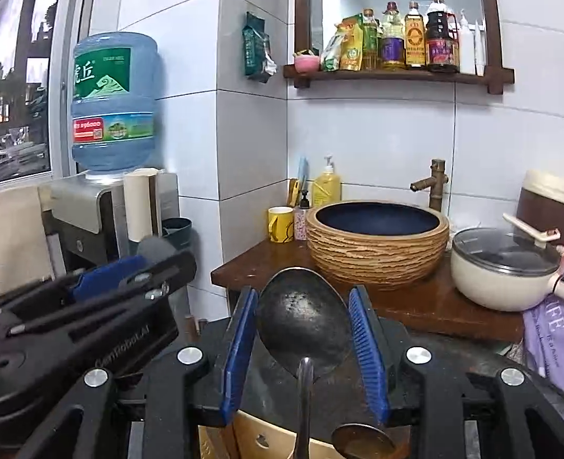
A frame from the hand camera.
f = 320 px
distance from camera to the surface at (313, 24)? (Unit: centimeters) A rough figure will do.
The camera is 100 cm from the surface at (313, 24).
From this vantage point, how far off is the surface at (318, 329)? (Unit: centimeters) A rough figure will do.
It's 12 cm away.
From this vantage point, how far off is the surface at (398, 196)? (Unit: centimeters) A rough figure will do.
103 cm, roughly.
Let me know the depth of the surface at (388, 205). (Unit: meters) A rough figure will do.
Depth: 0.96 m.
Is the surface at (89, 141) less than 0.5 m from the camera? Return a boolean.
False
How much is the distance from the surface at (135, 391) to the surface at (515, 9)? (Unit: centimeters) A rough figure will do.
It's about 123 cm.
